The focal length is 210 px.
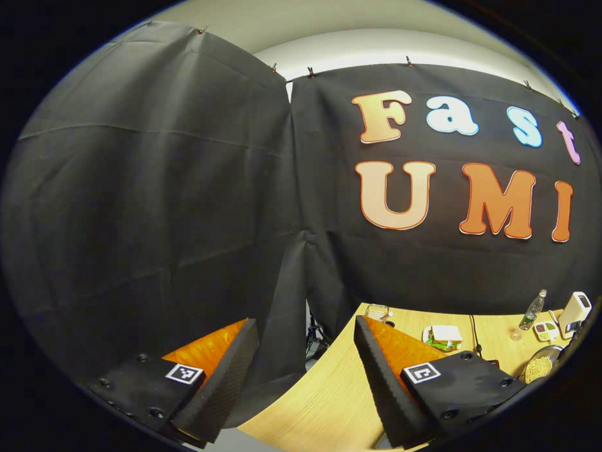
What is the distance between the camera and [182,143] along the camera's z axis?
436 millimetres

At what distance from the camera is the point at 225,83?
1.765 feet

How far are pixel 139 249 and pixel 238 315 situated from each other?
0.396 m

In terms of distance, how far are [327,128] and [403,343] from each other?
1.047 meters

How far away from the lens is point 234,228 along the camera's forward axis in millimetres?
609

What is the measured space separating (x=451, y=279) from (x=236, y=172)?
92.7 centimetres

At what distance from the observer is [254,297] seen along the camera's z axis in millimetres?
668

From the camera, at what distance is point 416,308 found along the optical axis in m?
0.748

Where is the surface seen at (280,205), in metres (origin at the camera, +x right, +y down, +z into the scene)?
(-0.085, -0.095, 0.832)

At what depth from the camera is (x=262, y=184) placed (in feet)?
2.416

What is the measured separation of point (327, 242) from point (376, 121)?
685mm

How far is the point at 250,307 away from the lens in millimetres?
651

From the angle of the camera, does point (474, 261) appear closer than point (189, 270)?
No

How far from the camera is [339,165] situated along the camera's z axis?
36.03 inches

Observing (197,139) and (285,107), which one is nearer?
(197,139)

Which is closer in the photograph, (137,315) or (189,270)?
(137,315)

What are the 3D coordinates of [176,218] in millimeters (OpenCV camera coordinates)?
(-302, -23, 437)

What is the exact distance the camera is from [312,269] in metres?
1.006

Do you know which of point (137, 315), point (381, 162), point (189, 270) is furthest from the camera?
point (381, 162)

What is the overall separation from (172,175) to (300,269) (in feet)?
2.235

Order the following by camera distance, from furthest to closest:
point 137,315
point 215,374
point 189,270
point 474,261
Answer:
point 474,261 → point 189,270 → point 137,315 → point 215,374

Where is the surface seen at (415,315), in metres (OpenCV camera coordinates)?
(0.465, 0.413, 0.676)

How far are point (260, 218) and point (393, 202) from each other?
1.743 feet
